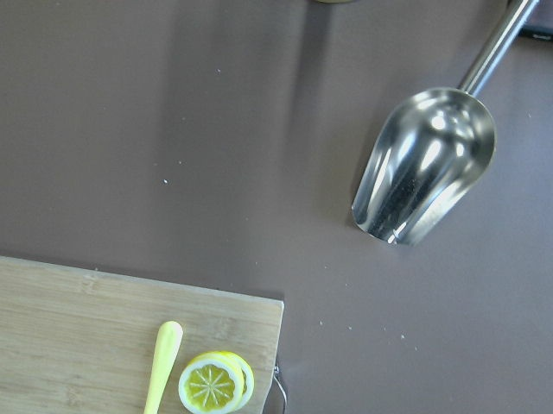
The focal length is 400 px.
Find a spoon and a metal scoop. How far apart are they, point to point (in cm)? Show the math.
Spoon: pixel (169, 334), depth: about 37.0 cm
Metal scoop: pixel (435, 146), depth: about 35.6 cm
Gap across the image: about 29.6 cm
Depth gap = 37.0 - 35.6 = 1.4 cm
Distance = sqrt(gap across the image^2 + depth gap^2) = sqrt(29.6^2 + 1.4^2) = 29.6 cm
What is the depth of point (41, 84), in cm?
38.7
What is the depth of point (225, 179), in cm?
38.9
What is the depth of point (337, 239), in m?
0.390
